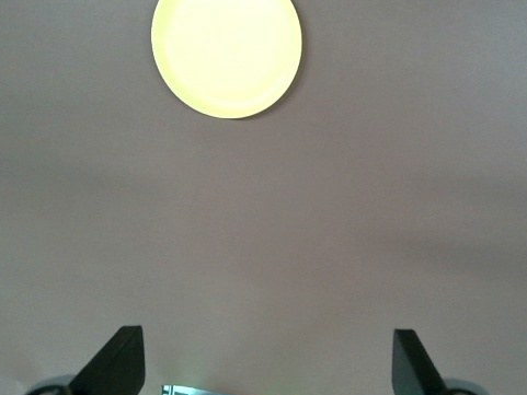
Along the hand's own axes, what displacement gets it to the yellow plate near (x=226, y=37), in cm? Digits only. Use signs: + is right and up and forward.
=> -7.8, 20.0, 38.9
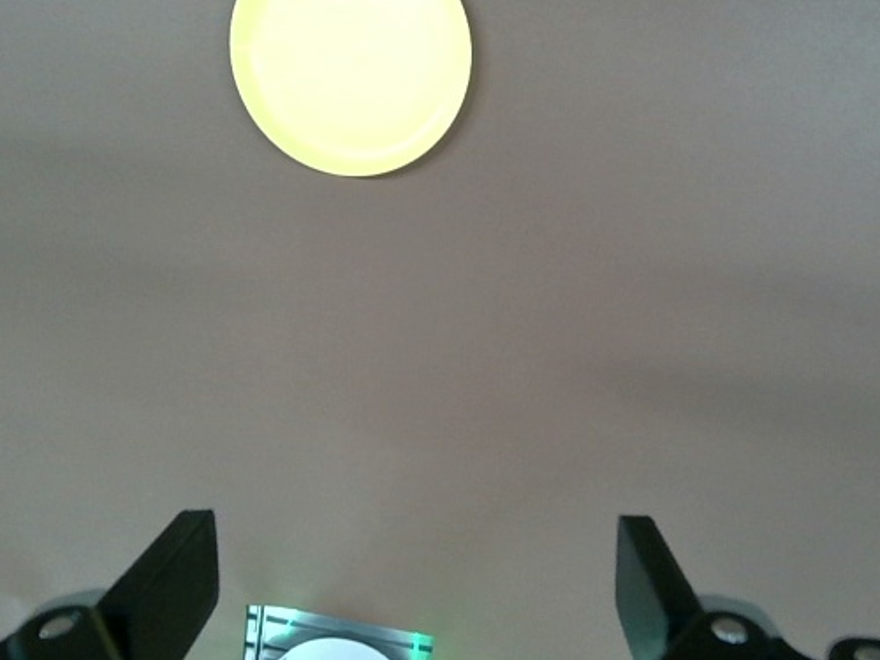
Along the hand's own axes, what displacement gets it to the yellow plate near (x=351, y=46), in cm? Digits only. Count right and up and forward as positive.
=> -7.7, 20.0, 38.9
